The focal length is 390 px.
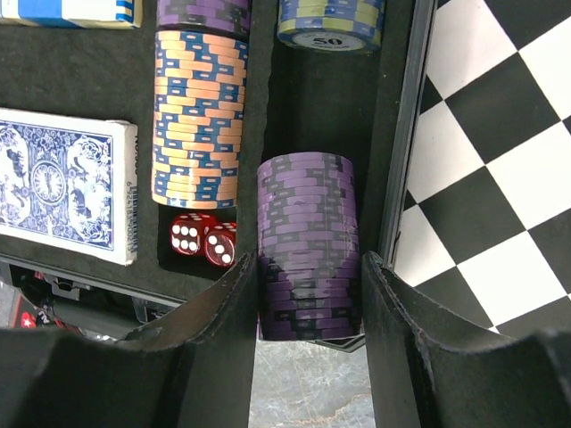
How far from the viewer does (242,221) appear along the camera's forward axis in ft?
0.553

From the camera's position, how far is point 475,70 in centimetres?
17.2

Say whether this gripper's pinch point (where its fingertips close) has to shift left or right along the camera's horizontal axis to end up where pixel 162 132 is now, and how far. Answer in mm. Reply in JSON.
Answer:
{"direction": "left", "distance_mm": 58}

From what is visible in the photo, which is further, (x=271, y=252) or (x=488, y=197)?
(x=488, y=197)

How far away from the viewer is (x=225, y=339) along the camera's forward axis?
0.076 meters

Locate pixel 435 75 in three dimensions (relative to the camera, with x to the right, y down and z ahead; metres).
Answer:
(0.072, -0.066, 0.179)

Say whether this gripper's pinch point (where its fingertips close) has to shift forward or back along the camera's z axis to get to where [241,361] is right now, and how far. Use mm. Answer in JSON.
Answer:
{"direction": "back", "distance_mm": 57}

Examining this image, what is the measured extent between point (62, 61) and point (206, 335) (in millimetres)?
173

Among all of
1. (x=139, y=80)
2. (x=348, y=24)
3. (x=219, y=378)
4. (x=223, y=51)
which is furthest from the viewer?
(x=139, y=80)

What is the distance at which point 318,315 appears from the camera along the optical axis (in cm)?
12.2

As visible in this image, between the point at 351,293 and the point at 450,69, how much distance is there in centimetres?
12.1

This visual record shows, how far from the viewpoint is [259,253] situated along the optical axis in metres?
0.139

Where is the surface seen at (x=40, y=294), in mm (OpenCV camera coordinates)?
(-158, 52, 261)

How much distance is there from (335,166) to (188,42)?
0.071 meters

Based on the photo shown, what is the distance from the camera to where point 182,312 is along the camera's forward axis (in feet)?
0.291

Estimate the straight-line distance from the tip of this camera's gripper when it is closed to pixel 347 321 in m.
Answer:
0.032

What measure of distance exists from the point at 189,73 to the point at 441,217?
133 mm

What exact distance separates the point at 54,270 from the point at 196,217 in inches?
3.45

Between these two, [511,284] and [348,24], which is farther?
[511,284]

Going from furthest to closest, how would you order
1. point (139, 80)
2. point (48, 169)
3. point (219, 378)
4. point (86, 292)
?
point (86, 292) > point (48, 169) > point (139, 80) > point (219, 378)

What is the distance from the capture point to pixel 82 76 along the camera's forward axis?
0.609 feet

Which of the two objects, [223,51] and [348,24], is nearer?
[348,24]

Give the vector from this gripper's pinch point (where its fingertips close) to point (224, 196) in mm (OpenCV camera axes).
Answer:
(-35, -24, 13)

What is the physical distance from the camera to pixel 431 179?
0.614 feet

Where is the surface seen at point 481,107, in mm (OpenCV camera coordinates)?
(92, -50, 174)

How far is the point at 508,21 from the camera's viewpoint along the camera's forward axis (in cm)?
16.4

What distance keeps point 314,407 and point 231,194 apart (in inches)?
5.89
